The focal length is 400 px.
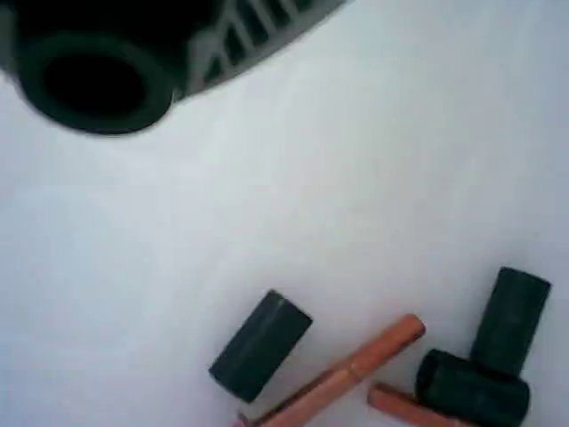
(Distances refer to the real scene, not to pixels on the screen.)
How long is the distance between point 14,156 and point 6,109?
0.035 m

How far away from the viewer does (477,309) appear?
30.7cm

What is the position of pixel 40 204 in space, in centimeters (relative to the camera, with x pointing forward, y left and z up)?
(29.3, 18.4, 0.7)

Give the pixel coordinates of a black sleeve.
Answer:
(89, 84)

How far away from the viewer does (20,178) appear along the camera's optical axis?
292 millimetres

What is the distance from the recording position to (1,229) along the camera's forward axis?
0.954 feet

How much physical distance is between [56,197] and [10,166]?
0.040 metres

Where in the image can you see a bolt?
[341,374]

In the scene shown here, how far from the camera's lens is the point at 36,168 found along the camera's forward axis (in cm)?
29.3

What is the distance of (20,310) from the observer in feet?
0.951

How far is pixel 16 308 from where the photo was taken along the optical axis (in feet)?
0.951

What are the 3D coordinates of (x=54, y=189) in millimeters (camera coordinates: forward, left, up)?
(293, 174, 17)

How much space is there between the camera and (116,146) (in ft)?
0.970

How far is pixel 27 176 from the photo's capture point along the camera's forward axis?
0.293 meters
